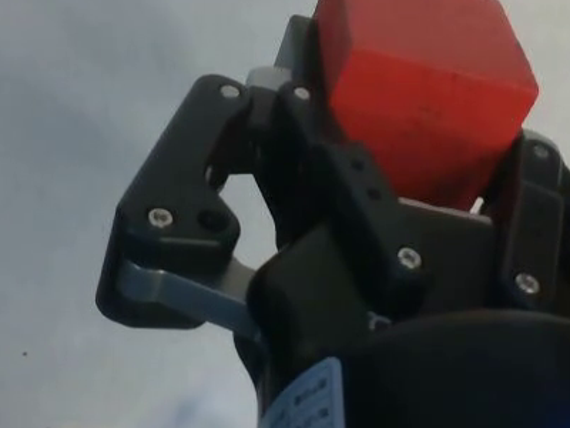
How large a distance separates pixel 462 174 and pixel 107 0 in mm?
304

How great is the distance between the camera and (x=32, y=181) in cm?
52.1

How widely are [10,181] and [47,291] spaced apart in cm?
9.4

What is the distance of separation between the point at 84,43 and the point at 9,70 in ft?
0.149

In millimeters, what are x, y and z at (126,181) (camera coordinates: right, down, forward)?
(-96, -19, 524)

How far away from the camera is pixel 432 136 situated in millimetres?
185

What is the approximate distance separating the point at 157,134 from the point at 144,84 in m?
0.034

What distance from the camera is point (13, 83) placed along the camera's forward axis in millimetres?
475

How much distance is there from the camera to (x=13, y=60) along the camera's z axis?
1.529ft

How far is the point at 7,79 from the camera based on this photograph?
0.474m

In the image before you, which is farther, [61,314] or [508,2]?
[61,314]

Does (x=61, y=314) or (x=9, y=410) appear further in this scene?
(x=9, y=410)

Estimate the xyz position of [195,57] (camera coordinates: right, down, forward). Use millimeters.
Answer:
(-48, -85, 470)

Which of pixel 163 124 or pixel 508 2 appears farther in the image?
pixel 163 124

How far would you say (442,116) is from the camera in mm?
182

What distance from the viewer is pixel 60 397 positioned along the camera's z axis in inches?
25.74

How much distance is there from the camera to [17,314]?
59.4cm
